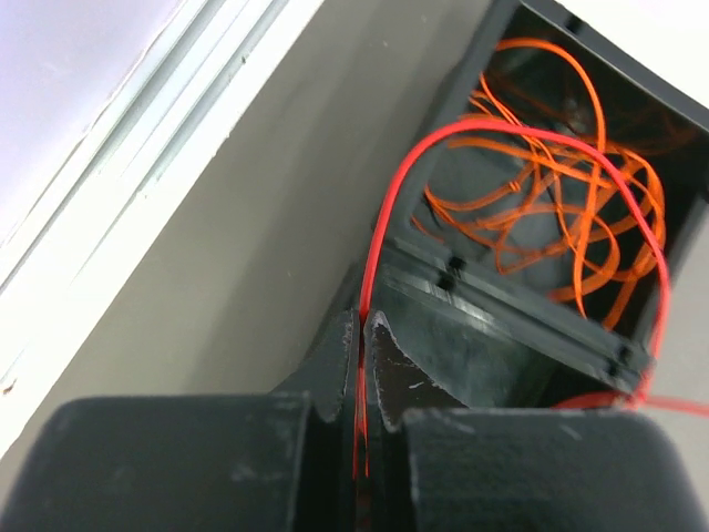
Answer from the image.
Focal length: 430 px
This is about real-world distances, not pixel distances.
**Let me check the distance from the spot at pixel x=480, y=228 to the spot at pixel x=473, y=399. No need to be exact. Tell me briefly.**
Close to 10 centimeters.

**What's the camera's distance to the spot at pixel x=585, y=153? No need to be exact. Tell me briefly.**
Approximately 23 centimeters.

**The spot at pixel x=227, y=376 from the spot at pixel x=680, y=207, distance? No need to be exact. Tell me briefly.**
roughly 26 centimeters

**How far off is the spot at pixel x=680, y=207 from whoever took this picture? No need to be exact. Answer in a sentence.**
I'd say 23 centimeters.

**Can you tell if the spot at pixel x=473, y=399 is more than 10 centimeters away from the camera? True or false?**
true

